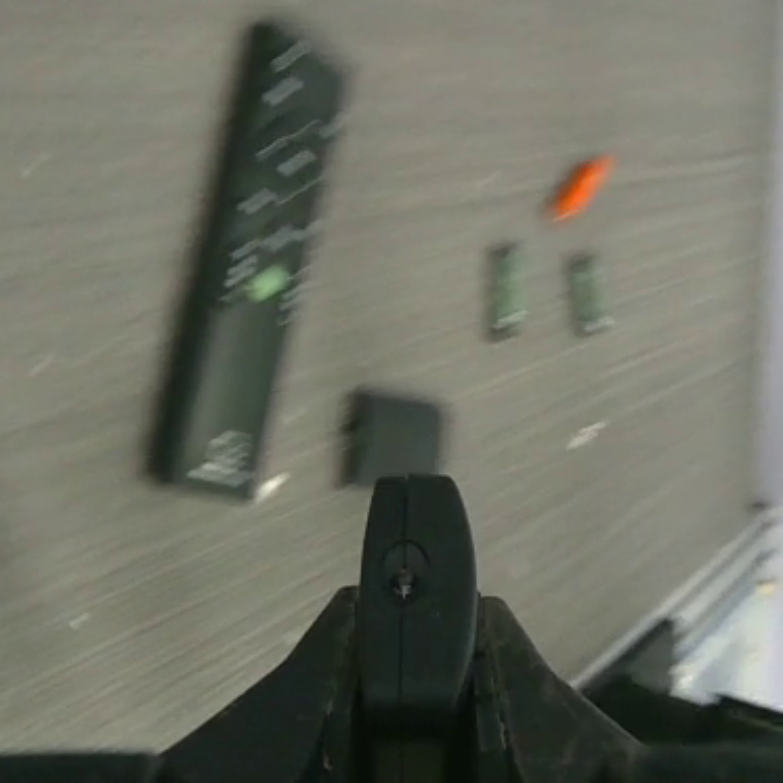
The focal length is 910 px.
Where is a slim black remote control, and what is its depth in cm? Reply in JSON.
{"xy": [242, 301], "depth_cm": 28.7}
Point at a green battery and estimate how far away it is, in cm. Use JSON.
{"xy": [582, 265], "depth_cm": 47.3}
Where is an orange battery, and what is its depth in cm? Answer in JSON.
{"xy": [588, 179], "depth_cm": 44.7}
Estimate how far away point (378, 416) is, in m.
0.363
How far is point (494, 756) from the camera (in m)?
0.081
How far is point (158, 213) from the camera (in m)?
0.274
